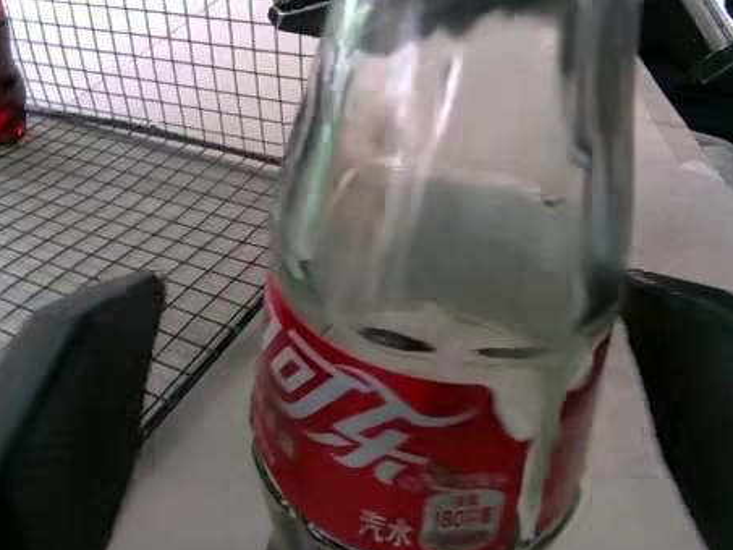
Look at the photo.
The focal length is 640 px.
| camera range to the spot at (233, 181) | 11.9 in |
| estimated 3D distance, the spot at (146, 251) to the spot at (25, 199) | 3.2 in |
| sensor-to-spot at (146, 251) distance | 10.0 in |
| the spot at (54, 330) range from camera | 2.8 in |
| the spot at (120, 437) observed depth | 3.1 in |
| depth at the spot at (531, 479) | 3.4 in |
